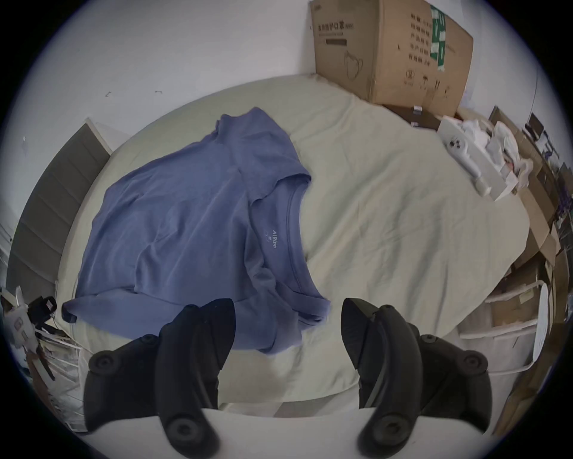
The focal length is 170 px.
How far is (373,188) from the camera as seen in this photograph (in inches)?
9.26

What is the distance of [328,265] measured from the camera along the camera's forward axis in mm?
188

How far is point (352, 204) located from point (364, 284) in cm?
11.0

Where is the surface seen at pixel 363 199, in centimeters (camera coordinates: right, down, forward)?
(11.2, -4.4, 22.6)

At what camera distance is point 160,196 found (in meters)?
0.286

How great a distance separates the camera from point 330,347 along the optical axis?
14.5 cm

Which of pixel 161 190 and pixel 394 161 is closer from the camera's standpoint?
pixel 394 161

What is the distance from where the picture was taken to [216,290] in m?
0.182

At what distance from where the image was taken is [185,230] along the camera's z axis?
229 mm

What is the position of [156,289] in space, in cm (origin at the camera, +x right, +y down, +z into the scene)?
(-18.3, 8.5, 18.5)

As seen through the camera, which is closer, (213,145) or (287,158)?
(287,158)

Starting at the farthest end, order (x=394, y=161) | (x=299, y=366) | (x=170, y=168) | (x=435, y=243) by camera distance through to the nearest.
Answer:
1. (x=170, y=168)
2. (x=394, y=161)
3. (x=435, y=243)
4. (x=299, y=366)

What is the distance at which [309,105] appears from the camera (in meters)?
0.406

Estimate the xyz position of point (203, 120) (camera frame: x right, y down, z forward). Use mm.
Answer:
(-281, -373, 456)

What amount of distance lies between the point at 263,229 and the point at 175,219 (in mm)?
156

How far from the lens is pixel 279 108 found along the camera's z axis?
1.351 ft

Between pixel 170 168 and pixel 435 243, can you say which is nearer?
pixel 435 243

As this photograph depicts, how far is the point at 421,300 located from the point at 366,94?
0.614m

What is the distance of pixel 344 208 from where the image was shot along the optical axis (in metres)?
0.223

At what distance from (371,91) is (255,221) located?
57.2 cm

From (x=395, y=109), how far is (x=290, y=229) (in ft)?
1.852

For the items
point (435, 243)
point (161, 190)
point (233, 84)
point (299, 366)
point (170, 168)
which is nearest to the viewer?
point (299, 366)

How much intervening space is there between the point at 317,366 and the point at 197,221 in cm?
24.6
